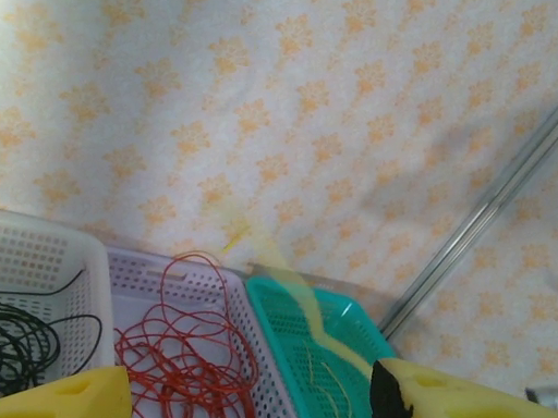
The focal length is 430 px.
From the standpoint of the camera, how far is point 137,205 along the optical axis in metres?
0.619

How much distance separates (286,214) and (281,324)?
20.6cm

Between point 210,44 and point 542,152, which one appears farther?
point 542,152

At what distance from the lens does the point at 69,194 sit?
568 millimetres

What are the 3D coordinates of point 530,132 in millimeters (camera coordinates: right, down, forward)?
(475, -145, 848)

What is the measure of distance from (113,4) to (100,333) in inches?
14.45

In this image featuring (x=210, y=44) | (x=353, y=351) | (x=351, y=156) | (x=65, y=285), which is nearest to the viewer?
(x=210, y=44)

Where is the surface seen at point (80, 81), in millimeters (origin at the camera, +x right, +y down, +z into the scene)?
(-237, -153, 499)

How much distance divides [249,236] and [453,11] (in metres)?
0.458

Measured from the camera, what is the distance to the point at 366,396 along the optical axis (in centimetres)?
73.4

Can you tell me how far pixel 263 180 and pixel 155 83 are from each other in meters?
0.225

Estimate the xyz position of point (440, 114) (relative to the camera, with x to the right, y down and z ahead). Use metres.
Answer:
(0.270, -0.157, 0.741)

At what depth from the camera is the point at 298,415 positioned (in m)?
0.527

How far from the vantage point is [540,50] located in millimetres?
742

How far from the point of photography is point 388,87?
67.2 cm

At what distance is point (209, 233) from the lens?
0.698 m

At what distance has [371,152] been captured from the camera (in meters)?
0.732

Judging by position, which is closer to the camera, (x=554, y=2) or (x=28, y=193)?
(x=28, y=193)

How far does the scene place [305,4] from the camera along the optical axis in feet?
1.815

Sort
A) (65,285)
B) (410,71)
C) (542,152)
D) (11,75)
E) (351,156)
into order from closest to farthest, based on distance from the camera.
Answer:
1. (11,75)
2. (65,285)
3. (410,71)
4. (351,156)
5. (542,152)

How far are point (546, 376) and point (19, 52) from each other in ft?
3.072

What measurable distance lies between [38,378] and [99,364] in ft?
0.384
